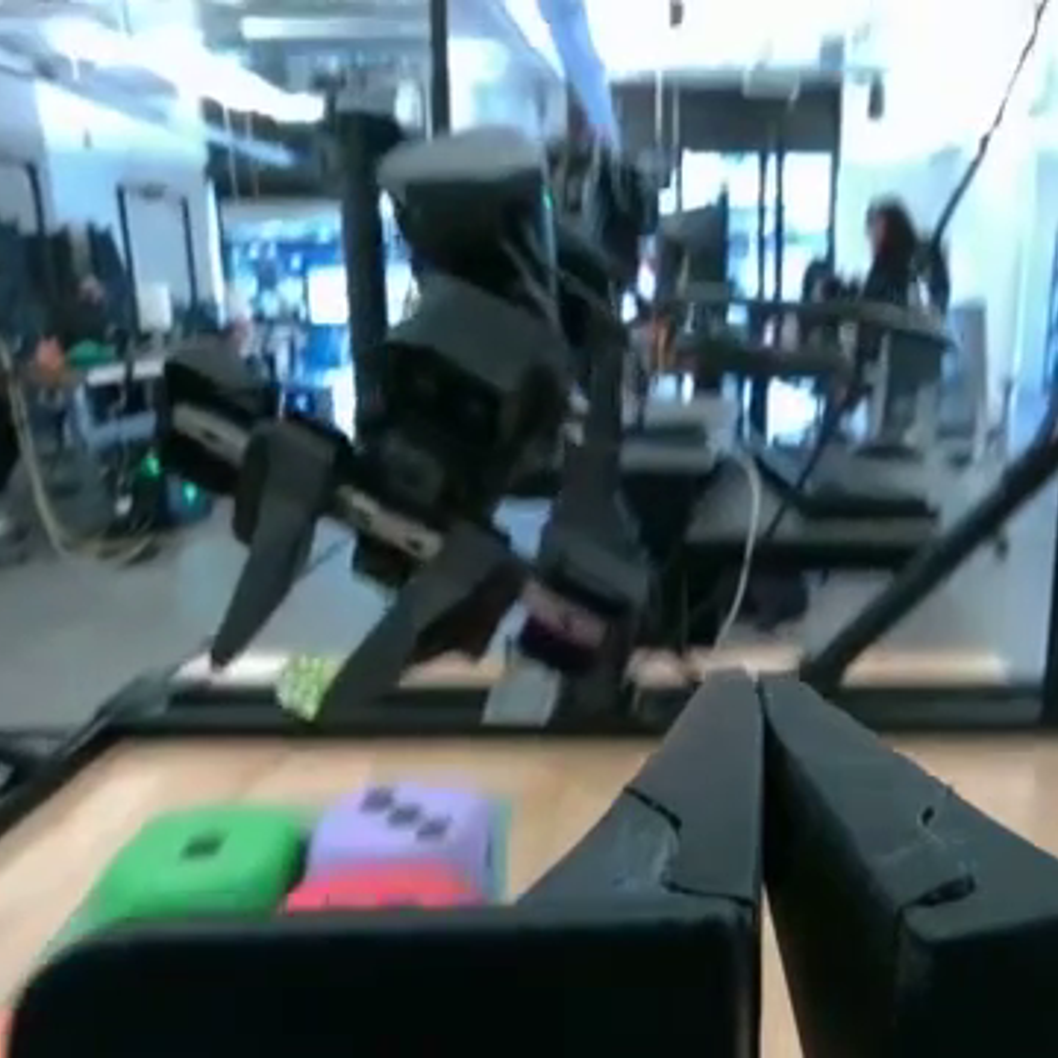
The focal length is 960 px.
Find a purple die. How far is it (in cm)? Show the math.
Pixel: (401, 821)
Opposite edges: (316, 826), (494, 843)
Size in pixels = √((494 - 316)² + (843 - 826)²) = 179 px
True size ≈ 8.5 cm
Depth = focal length · true size / size in pixels = 960 · 8.5 / 179 = 45.6 cm
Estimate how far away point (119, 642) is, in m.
3.298
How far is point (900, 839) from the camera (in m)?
0.068
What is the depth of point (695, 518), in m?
1.131
